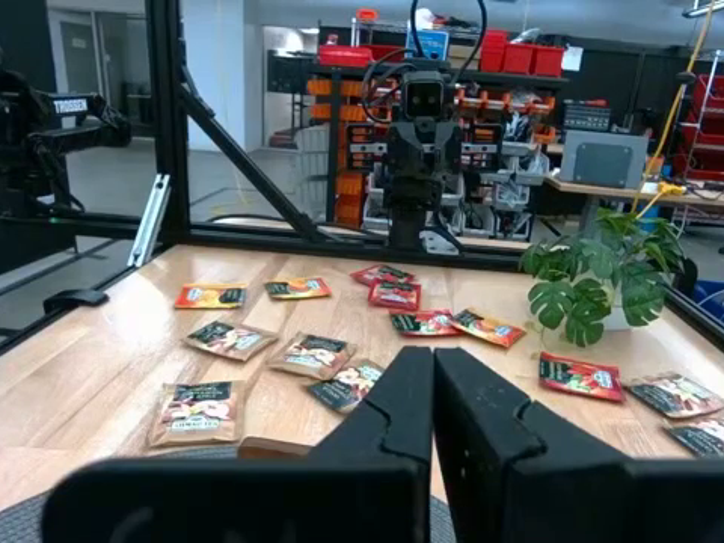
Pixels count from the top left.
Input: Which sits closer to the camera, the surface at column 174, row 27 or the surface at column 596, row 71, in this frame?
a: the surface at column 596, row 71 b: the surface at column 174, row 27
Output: b: the surface at column 174, row 27
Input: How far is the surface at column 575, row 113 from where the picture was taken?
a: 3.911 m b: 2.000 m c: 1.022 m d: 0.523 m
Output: a: 3.911 m
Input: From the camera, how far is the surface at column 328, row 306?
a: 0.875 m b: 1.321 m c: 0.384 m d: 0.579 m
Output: d: 0.579 m
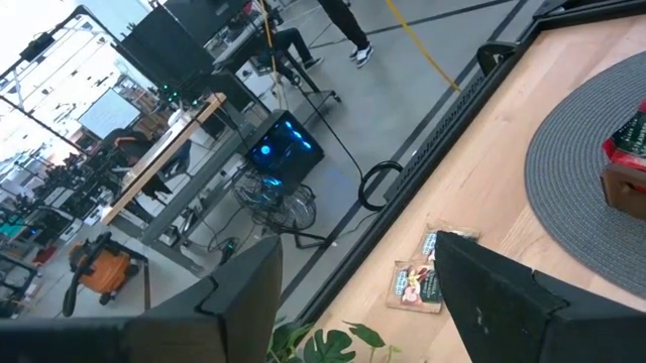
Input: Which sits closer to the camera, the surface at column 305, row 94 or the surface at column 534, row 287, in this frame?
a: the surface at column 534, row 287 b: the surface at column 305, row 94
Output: a: the surface at column 534, row 287
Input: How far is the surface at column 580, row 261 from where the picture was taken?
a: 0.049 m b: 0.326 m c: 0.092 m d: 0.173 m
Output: b: 0.326 m
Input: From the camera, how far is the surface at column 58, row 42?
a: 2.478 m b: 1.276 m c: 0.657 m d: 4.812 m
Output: a: 2.478 m
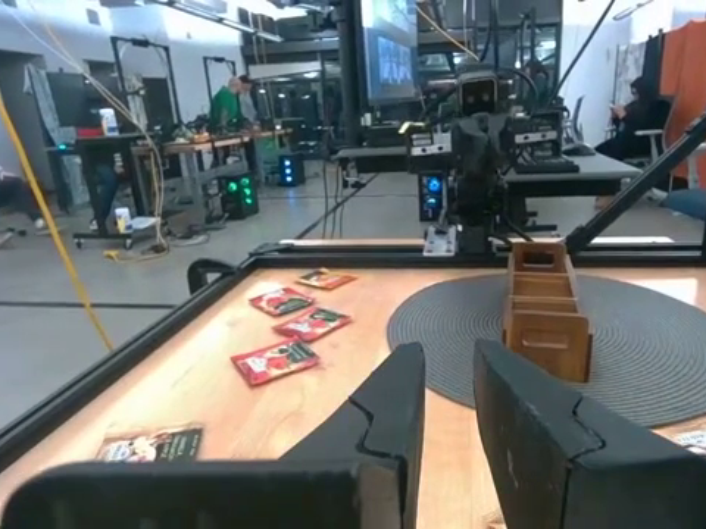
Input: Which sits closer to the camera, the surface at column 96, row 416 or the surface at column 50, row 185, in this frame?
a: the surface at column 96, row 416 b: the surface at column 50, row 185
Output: a: the surface at column 96, row 416
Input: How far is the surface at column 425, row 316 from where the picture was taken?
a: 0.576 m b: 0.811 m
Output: a: 0.576 m
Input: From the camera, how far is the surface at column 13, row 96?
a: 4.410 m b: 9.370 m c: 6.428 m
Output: a: 4.410 m
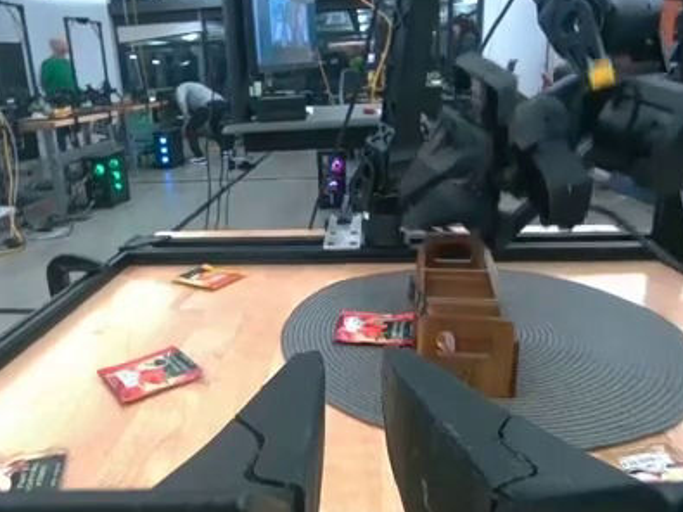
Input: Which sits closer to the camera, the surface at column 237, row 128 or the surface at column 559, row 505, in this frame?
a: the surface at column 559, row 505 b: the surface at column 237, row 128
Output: a: the surface at column 559, row 505
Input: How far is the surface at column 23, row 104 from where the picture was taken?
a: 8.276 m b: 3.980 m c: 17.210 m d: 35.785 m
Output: b: 3.980 m
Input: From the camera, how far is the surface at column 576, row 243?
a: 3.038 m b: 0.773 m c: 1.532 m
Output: b: 0.773 m
